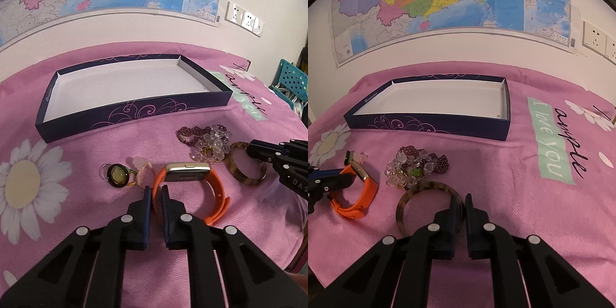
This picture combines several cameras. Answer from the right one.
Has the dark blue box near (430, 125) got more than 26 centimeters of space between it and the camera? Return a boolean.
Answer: False
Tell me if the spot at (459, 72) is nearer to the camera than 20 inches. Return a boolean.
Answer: True
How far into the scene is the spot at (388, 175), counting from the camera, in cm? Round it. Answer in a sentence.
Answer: The estimated depth of the spot at (388, 175) from the camera is 14 centimeters.
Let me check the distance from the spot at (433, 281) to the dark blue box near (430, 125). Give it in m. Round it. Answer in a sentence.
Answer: The distance separating the spot at (433, 281) and the dark blue box near (430, 125) is roughly 0.18 meters.
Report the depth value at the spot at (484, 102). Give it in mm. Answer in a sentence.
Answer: The estimated depth of the spot at (484, 102) from the camera is 255 millimeters.
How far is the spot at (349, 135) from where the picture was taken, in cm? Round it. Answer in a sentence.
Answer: In camera coordinates, the spot at (349, 135) has a depth of 21 centimeters.
